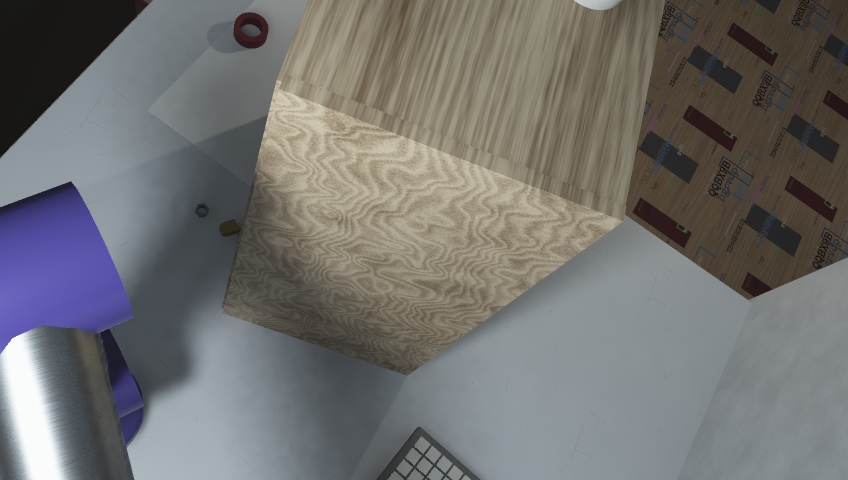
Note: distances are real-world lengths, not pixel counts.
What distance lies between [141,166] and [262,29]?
0.887ft

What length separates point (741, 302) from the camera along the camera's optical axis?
1.36 meters

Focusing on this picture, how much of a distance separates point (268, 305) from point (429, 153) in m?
0.50

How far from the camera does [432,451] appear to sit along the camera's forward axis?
3.734ft

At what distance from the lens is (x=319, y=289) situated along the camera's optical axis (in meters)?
0.95

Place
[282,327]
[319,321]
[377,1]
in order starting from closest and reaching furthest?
1. [377,1]
2. [319,321]
3. [282,327]

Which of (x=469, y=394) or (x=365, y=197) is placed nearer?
(x=365, y=197)

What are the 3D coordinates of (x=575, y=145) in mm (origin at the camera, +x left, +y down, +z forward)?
(-110, -69, 637)

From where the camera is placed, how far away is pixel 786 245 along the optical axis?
2.32 m

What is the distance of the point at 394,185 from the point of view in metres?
0.67

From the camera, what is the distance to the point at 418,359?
1.09 meters

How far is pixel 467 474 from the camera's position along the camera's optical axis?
1.14m

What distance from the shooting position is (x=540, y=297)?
1272mm

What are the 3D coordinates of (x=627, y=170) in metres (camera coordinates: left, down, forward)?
(-0.149, -0.051, 0.642)

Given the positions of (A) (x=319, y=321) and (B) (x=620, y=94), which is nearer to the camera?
(B) (x=620, y=94)

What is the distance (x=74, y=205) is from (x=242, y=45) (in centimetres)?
79.1

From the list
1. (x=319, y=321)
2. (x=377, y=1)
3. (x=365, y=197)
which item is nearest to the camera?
(x=377, y=1)

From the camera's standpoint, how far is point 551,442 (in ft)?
3.95

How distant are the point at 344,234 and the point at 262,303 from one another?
30.3cm

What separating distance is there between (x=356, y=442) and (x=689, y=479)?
46.4cm

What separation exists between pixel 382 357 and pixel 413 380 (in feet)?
0.24

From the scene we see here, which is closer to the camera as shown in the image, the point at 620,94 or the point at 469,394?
the point at 620,94

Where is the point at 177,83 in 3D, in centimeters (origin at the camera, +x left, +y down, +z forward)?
(34.5, -21.9, 122.6)
